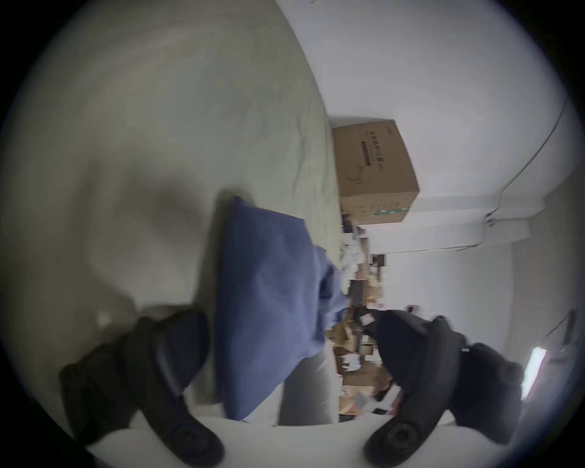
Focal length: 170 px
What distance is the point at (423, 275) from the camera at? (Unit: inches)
104.6

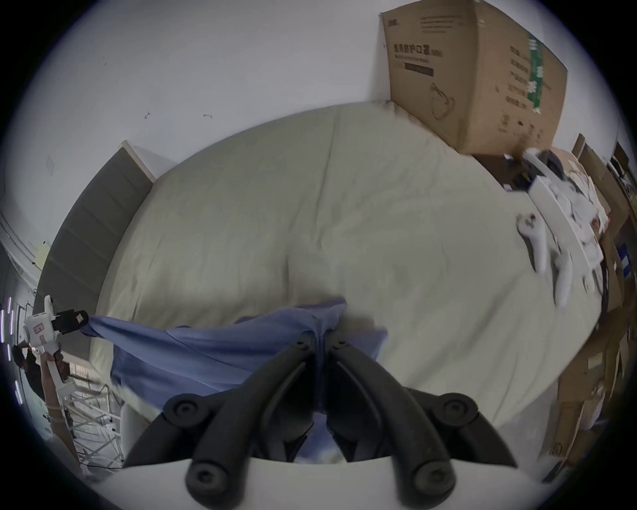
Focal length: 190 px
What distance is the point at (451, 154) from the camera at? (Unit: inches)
15.1

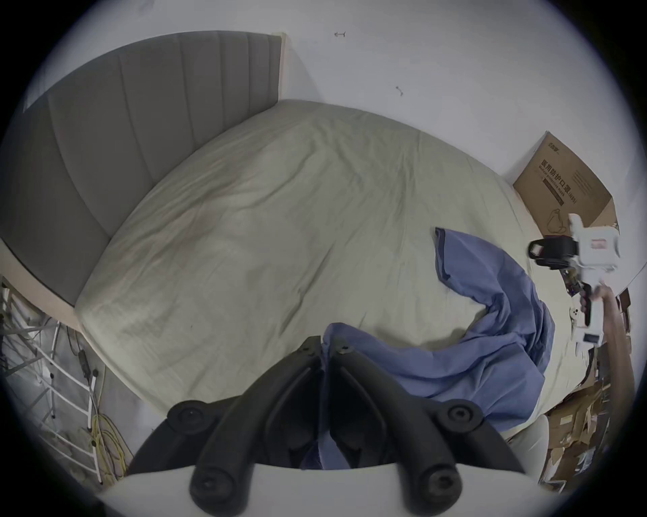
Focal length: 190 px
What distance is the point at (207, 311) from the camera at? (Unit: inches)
7.7

